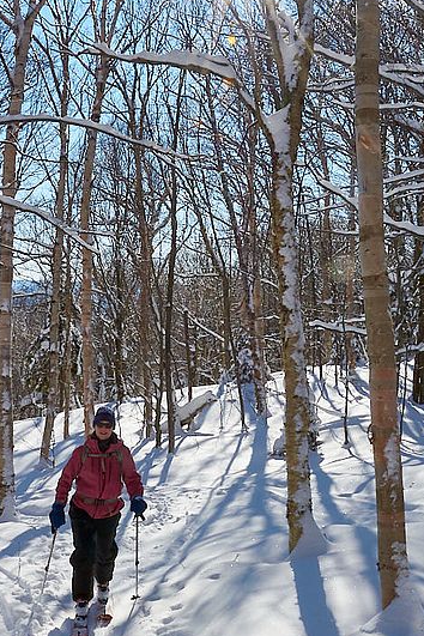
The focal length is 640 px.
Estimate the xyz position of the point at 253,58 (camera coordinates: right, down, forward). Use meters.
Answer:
(0.39, -2.48, 5.89)

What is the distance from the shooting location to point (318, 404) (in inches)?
631

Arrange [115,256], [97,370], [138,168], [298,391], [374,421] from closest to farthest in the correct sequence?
1. [374,421]
2. [298,391]
3. [138,168]
4. [115,256]
5. [97,370]

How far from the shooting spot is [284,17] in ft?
21.3

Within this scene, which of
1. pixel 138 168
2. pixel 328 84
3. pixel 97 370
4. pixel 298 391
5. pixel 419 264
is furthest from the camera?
pixel 97 370

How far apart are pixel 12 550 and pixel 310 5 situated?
6770 millimetres

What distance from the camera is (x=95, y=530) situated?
5.67 m

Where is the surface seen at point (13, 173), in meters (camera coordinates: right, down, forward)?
(-2.95, -2.16, 9.35)

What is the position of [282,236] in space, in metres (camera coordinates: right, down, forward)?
(0.68, -0.79, 6.08)

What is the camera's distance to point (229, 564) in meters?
5.88

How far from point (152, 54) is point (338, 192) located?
10.2 ft

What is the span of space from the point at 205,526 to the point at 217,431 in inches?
298

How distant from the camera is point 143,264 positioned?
49.2 ft

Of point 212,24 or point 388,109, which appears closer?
point 388,109

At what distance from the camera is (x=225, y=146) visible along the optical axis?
14.6 m

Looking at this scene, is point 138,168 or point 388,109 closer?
point 388,109

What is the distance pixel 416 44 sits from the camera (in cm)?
1055

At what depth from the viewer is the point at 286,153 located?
6027mm

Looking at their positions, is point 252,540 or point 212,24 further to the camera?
point 212,24

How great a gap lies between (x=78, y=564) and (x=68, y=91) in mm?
11308

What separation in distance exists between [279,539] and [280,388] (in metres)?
13.2

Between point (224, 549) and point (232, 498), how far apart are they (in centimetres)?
239

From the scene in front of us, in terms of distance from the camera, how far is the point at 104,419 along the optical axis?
5741 millimetres
